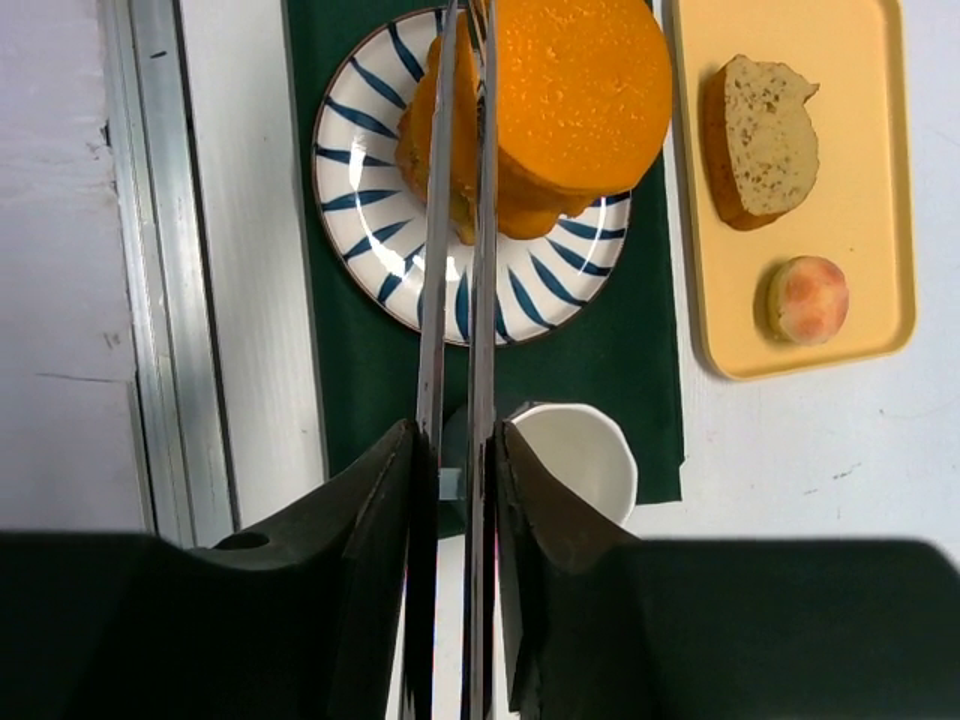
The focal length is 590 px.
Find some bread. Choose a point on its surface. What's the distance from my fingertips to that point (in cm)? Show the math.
Where the fingertips would meet: pixel (455, 434), depth: about 14.9 cm
Bread: pixel (761, 143), depth: about 41.6 cm
Ahead = object depth - fingertip depth = 41.6 - 14.9 = 26.7 cm
Right of the fingertips: about 20.7 cm
Down from the fingertips: about -17.8 cm
Total distance = sqrt(ahead^2 + right^2 + down^2) = sqrt(26.7^2 + 20.7^2 + (-17.8)^2) = 38.2 cm
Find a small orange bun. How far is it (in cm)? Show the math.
Pixel: (807, 296)
Edges: (808, 257), (808, 345)
Size in pixels = 345 - 257 = 88 px
True size: about 6.5 cm
Depth = focal length * true size / size in pixels = 590 * 6.5 / 88 = 43.6 cm
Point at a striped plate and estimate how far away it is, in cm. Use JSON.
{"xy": [548, 276], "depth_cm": 37.7}
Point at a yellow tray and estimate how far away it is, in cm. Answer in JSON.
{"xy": [842, 44], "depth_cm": 47.0}
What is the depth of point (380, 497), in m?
0.10
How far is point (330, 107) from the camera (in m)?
0.33
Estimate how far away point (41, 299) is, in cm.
29.7
